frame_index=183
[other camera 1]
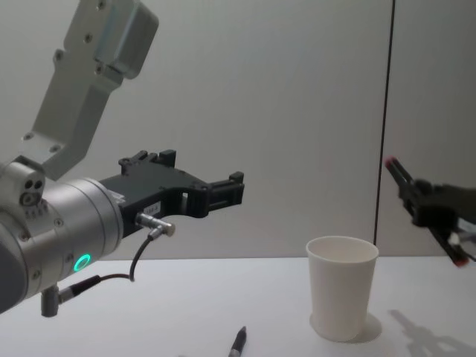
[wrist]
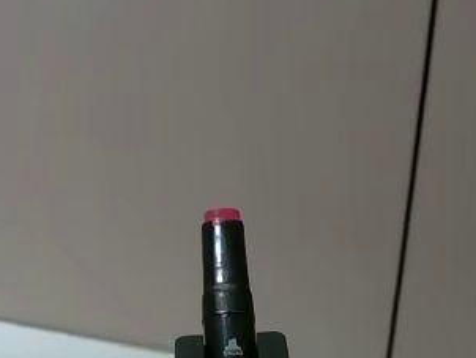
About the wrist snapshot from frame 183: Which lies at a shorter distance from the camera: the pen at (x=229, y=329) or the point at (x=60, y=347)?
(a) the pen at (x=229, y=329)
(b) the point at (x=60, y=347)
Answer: (a) the pen at (x=229, y=329)
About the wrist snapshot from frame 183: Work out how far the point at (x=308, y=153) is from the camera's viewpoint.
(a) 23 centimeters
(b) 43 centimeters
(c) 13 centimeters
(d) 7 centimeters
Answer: (b) 43 centimeters
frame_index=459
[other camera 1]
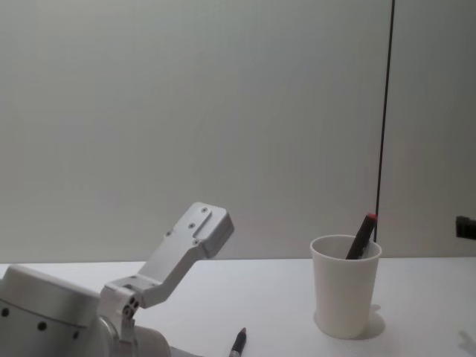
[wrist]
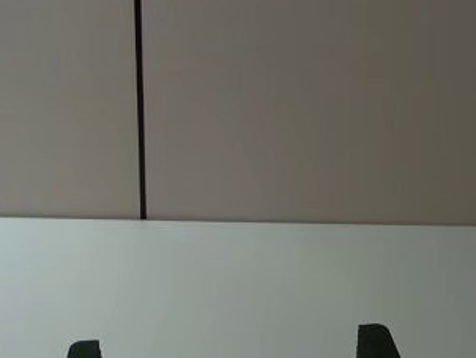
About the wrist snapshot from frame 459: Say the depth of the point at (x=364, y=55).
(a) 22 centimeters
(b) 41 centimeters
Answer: (b) 41 centimeters
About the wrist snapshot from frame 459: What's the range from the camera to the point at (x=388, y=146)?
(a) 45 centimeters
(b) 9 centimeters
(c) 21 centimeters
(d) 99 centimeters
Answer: (a) 45 centimeters
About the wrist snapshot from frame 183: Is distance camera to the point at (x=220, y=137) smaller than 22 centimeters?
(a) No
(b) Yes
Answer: (a) No
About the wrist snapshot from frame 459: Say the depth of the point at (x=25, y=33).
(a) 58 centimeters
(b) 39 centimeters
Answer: (b) 39 centimeters
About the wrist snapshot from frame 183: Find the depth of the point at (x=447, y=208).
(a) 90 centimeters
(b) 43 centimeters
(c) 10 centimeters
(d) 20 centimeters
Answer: (b) 43 centimeters
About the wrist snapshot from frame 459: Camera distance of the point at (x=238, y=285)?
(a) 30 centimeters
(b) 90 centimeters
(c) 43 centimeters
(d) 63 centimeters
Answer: (c) 43 centimeters
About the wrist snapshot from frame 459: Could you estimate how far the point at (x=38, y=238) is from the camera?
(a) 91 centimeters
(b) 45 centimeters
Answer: (b) 45 centimeters
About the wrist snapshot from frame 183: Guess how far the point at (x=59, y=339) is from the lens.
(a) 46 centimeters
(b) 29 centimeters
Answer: (a) 46 centimeters
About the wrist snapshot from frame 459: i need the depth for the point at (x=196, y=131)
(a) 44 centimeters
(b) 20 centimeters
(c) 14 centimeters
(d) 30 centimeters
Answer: (a) 44 centimeters
